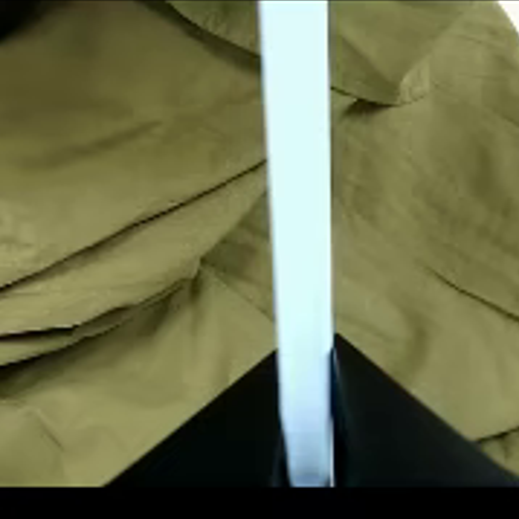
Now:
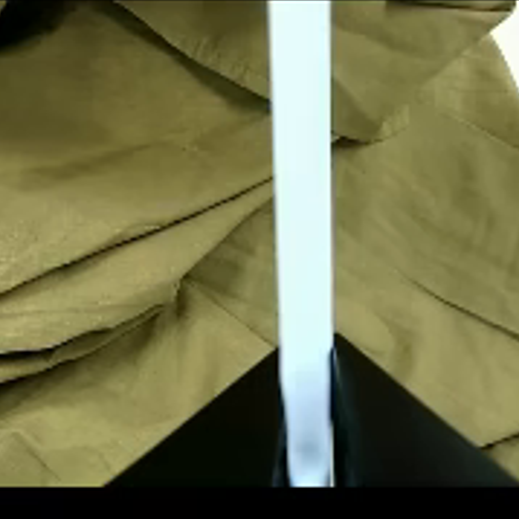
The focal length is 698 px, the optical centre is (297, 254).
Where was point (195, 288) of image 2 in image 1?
[211, 271]
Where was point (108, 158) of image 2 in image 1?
[127, 138]
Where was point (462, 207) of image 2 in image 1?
[479, 195]
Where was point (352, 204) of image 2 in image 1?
[369, 190]
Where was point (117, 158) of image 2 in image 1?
[135, 138]
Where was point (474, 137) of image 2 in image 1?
[492, 125]
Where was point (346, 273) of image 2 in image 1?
[362, 260]
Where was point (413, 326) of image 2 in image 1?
[428, 313]
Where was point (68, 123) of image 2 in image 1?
[86, 103]
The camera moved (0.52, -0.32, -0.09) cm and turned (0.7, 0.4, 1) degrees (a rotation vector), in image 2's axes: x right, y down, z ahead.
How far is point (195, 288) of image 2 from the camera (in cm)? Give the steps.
Match in image 1: (211, 271)
Lens distortion: small
Corrected for the turn = (211, 271) rotated by (-0.7, -0.4, -1) degrees = (206, 281)
Disparity in x = 206 - 195 = 11 px
Pixels from centre = 206 - 297 = -91 px
Depth = (focal length * move right - pixels from centre * move ahead) / disparity = (698 * 0.52 - (-91) * (-0.09)) / 11 = (362.96 - 8.19) / 11 = 354.77 / 11 = 32.3 cm
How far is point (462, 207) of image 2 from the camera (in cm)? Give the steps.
Match in image 1: (479, 195)
Lens distortion: small
Corrected for the turn = (479, 195) rotated by (-0.7, -0.4, -1) degrees = (473, 201)
Disparity in x = 473 - 462 = 11 px
Pixels from centre = 473 - 297 = 176 px
Depth = (focal length * move right - pixels from centre * move ahead) / disparity = (698 * 0.52 - 176 * (-0.09)) / 11 = (362.96 - (-15.84)) / 11 = 378.8 / 11 = 34.4 cm
